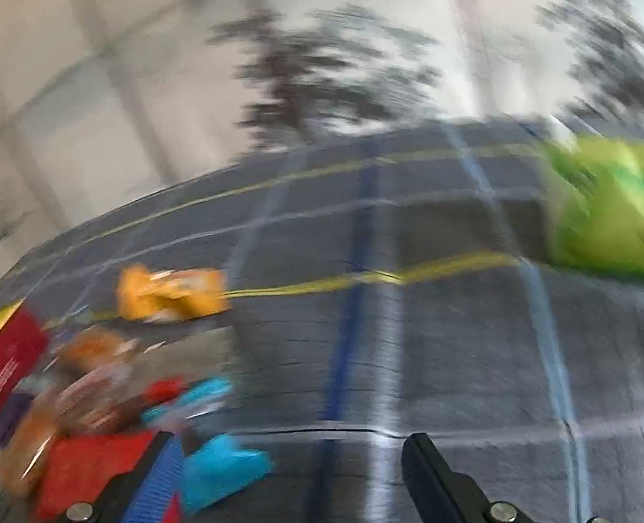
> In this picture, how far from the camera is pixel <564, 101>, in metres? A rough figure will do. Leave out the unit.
0.82
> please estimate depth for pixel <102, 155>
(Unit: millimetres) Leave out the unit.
1054
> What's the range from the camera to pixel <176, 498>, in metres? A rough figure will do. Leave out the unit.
0.13
